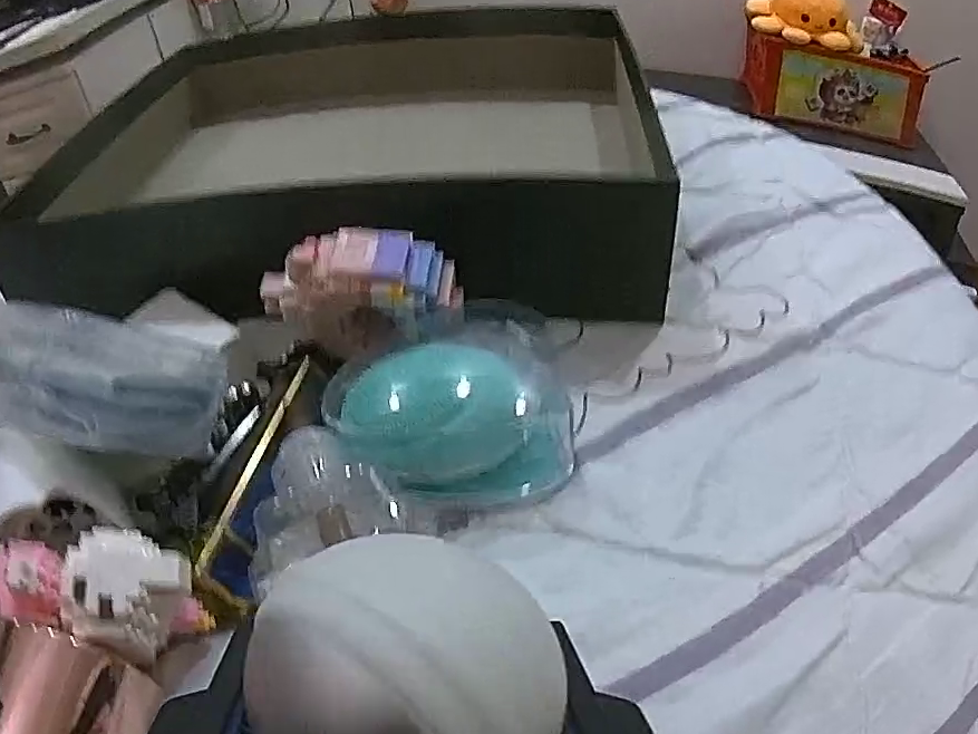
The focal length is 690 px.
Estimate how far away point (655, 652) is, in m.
0.152
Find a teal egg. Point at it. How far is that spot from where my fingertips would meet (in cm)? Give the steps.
Where the fingertips would meet: at (401, 659), depth ≈ 12.9 cm
Teal egg: at (436, 412), depth ≈ 18.2 cm
Ahead = object depth − fingertip depth = 18.2 − 12.9 = 5.3 cm
Right of the fingertips ≈ 1.0 cm
Down from the fingertips ≈ -5.2 cm
Straight-line distance = √(ahead² + right² + down²) = √(5.3² + 1.0² + (-5.2)²) = 7.5 cm
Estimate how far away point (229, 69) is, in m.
0.389
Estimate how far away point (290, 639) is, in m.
0.087
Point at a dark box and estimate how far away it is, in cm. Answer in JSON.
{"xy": [504, 134], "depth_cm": 33.1}
